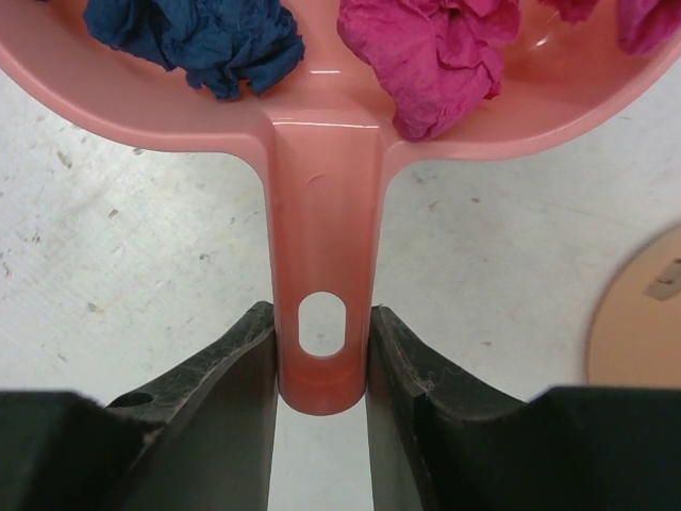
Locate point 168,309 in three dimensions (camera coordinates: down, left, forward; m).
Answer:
(0.036, 0.116, 0.308)

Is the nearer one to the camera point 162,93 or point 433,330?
point 162,93

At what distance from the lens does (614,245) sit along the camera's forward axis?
1.095 ft

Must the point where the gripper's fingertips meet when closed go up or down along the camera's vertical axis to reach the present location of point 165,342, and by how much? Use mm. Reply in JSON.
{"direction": "down", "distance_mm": 41}

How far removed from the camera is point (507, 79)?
4.23 inches

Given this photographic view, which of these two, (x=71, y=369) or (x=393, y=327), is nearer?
(x=393, y=327)

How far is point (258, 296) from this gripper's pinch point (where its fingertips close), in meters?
0.171

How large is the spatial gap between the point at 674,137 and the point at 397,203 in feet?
0.650

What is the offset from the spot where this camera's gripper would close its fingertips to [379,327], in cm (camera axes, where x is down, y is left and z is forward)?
(0.0, -1.6, -3.1)

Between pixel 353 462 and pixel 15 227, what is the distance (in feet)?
0.938

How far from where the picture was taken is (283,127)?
99mm

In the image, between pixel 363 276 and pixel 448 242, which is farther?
pixel 448 242

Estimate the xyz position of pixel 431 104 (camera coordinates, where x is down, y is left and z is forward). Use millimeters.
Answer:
(-30, -18, 92)

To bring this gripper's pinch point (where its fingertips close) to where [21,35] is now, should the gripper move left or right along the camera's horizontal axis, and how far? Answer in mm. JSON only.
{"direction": "left", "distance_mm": 56}

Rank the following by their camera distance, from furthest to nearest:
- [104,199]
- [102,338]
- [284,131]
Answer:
[102,338], [104,199], [284,131]

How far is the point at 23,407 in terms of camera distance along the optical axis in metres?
0.032

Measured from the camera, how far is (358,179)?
10.4 centimetres

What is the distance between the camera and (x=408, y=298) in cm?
32.5

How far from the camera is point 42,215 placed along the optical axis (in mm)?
285

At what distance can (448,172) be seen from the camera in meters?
0.308

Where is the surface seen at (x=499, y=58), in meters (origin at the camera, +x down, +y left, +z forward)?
(-0.040, -0.032, 0.093)

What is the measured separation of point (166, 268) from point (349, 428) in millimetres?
176

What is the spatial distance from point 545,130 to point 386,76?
0.033 metres

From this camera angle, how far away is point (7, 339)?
0.986ft

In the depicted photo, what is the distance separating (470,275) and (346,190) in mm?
242

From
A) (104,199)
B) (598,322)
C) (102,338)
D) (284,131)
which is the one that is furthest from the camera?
(598,322)
